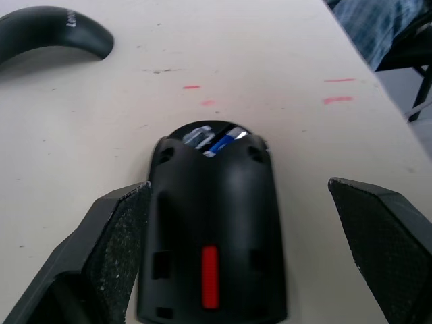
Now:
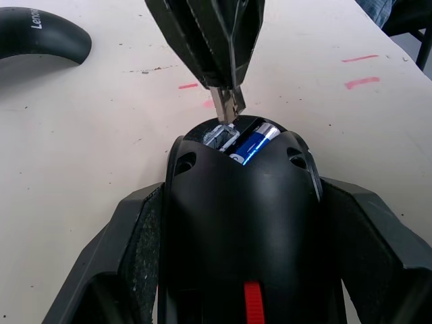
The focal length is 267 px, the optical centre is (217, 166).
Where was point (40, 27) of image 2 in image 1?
[74, 25]
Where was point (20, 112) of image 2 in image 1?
[48, 93]
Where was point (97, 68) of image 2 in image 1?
[116, 64]
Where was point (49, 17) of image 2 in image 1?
[81, 18]
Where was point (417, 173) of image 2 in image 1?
[367, 176]
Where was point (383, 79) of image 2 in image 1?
[355, 99]
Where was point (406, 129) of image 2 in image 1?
[366, 141]
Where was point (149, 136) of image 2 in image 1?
[153, 124]
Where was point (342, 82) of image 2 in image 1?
[320, 98]
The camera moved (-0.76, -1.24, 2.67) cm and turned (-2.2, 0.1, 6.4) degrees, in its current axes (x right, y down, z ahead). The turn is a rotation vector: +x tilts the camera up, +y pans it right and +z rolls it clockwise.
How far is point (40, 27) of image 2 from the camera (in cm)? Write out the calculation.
Match in image 1: (74, 25)
Lens distortion: too large to triangulate
Depth ≈ 16.6 cm
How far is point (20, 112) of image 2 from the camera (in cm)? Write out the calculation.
Match in image 1: (48, 93)
Lens distortion: small
Without the rotation = (48, 93) rotated by (2.2, -0.1, -6.4) degrees = (38, 101)
Shift in x = 38 − 20 = 18 px
Pixels from centre = 38 − 217 = -179 px
Depth = (focal length × move right − pixels from centre × move ahead) / shift = (267 × (-0.76) − (-179) × 2.67) / 18 = (-202.92 − (-477.93)) / 18 = 275.01 / 18 = 15.3 cm
